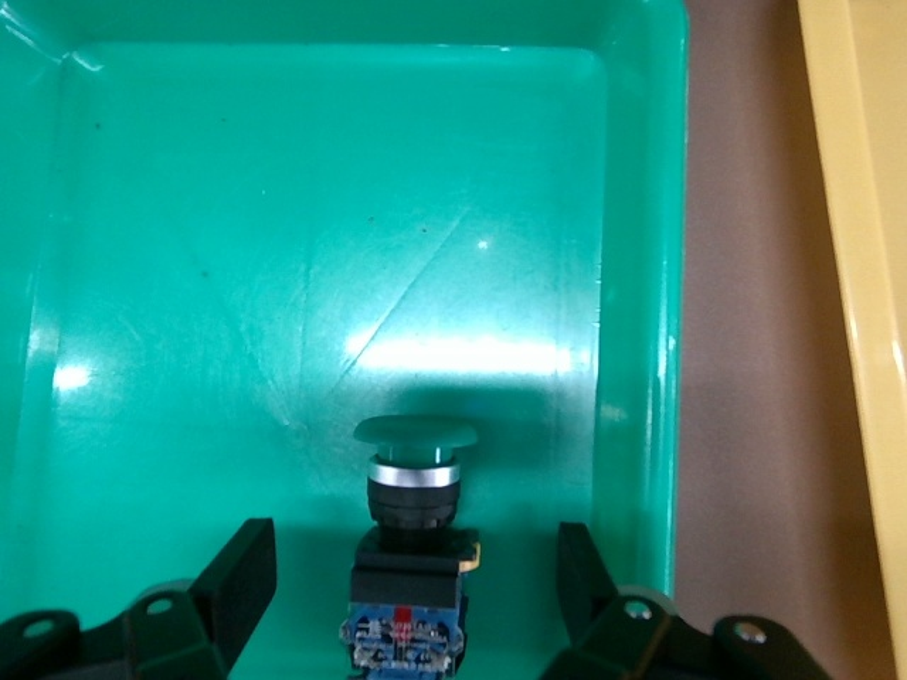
Prompt: Estimate how much forward motion is left before the fingertips come level with the green tray located at 294,220. (in mm)
Response: 52

Prompt: Side offset from my fingertips to the green tray located at 294,220, in mm? Positive means right.
Response: -49

Prompt: how far is the yellow tray located at 848,109 in front of gripper along the direction its pointing
(in mm)
Response: 15

